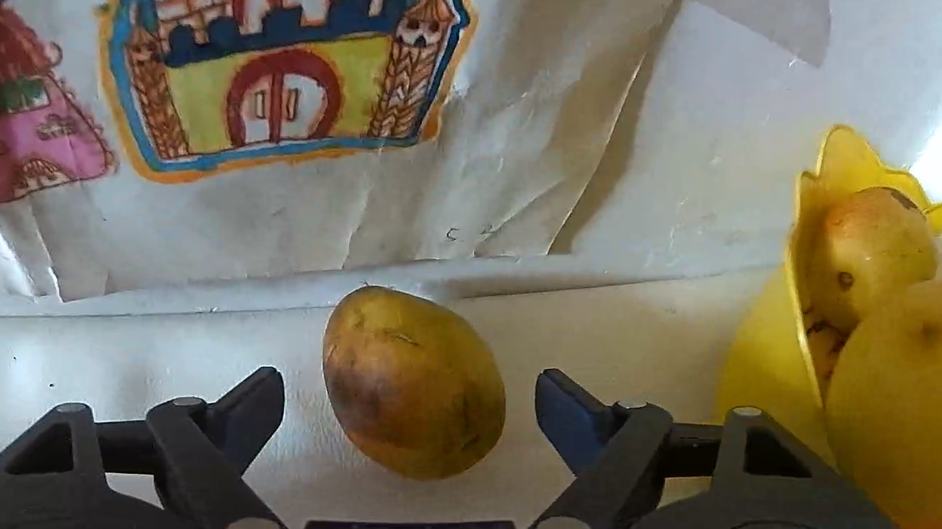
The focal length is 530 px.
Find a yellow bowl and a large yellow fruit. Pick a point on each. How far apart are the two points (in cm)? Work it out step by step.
Yellow bowl: at (771, 375), depth ≈ 12.8 cm
Large yellow fruit: at (412, 382), depth ≈ 11.2 cm
Gap across the image ≈ 10.8 cm
Depth gap = 12.8 - 11.2 = 1.6 cm
Distance = √(gap across the image² + depth gap²) = √(10.8² + 1.6²) = 10.9 cm
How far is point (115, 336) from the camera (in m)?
0.179
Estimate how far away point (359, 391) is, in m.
0.117
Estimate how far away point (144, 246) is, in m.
0.146
